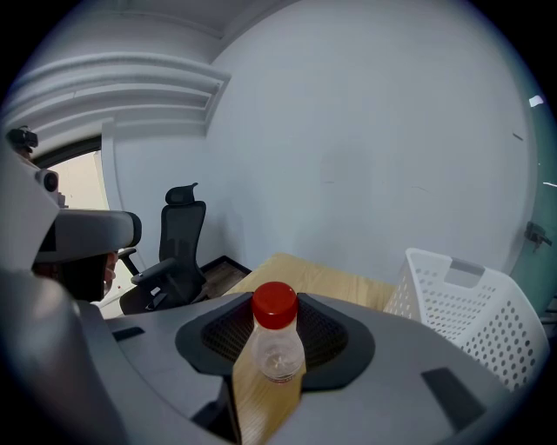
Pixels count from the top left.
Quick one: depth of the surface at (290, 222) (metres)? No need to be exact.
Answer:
0.88 metres.
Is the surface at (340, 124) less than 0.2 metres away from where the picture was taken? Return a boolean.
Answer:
False
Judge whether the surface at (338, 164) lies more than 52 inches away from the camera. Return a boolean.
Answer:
False
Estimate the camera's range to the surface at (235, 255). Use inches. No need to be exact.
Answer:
60 inches.
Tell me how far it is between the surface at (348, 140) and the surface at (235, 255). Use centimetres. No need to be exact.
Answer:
151 centimetres.
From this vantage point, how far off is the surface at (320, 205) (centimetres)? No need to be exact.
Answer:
71 centimetres.
